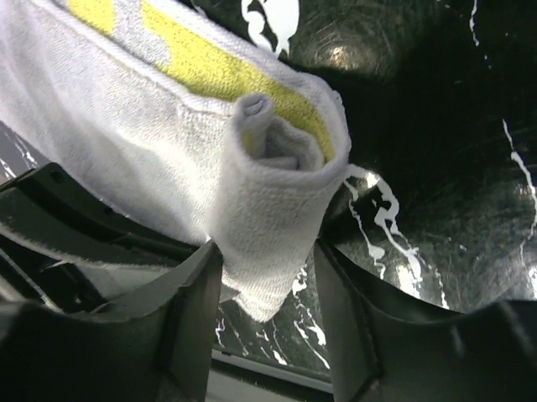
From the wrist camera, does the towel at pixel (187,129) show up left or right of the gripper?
left

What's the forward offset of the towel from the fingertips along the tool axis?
approx. 3.6 cm

